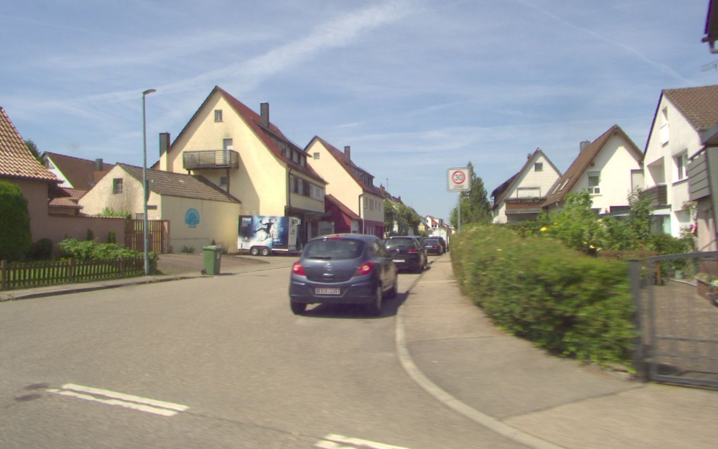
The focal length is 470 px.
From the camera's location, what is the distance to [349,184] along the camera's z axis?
50416 mm

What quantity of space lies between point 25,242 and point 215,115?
20937 mm

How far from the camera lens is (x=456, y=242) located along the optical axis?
11.4 meters

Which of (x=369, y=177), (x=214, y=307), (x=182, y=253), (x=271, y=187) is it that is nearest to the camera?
(x=214, y=307)

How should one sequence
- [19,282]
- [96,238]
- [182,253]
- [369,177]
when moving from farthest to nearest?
[369,177]
[182,253]
[96,238]
[19,282]

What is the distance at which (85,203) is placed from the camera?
29.8 m

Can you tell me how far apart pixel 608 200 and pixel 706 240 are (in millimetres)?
22814

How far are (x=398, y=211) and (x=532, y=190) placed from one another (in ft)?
100

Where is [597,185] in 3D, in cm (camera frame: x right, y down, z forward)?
(1779, -280, 3500)

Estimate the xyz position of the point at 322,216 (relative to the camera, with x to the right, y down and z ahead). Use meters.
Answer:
(-3.44, -0.75, 44.74)

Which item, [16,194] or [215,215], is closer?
[16,194]

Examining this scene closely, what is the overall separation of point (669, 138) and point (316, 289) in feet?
75.1

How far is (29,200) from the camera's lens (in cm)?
1741

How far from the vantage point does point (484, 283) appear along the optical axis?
7.12 m

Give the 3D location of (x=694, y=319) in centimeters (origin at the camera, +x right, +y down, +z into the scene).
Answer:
(532, 144, 745)

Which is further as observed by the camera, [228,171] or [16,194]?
[228,171]

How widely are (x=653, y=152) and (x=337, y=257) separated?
24.8 meters

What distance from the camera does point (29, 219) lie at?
17236mm

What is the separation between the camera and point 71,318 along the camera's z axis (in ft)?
28.4

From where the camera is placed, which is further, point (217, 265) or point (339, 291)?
point (217, 265)

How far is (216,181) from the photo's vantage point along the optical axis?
3577 cm

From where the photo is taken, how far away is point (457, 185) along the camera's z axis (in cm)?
1359

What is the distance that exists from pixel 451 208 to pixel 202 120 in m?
21.5
